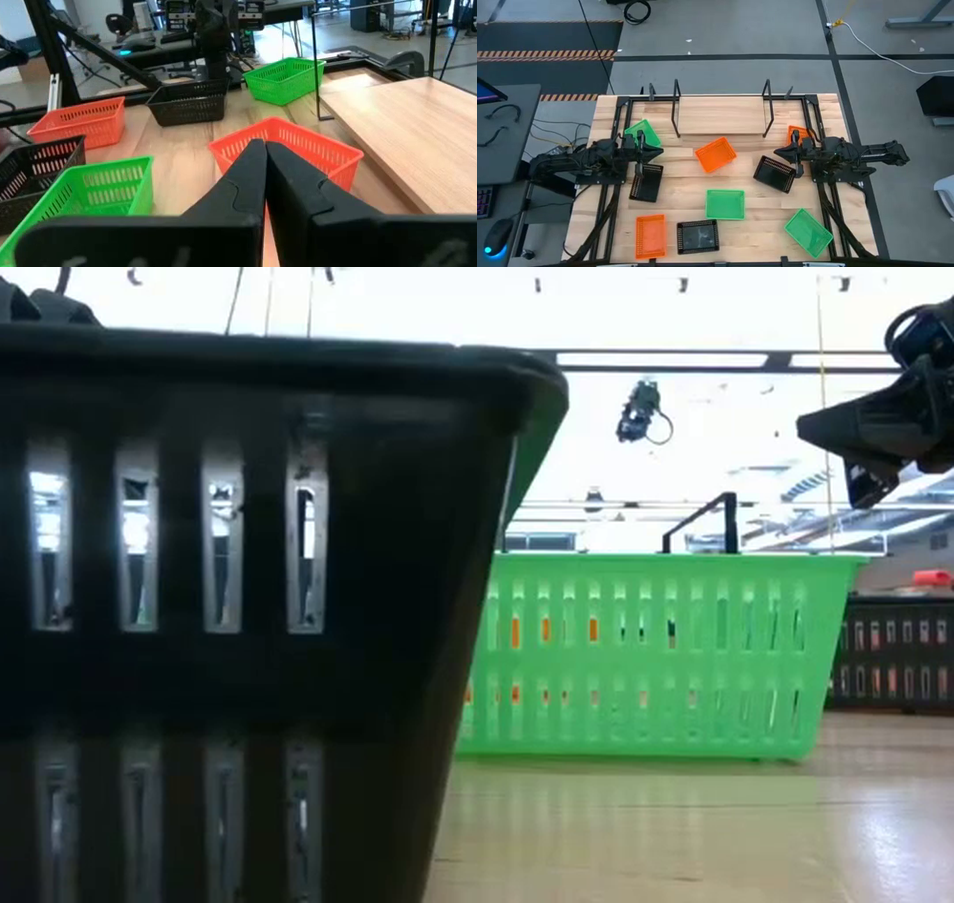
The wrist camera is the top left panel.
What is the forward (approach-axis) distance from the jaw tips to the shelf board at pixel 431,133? 23.5 centimetres
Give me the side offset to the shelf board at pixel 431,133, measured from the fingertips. right 22.0 centimetres
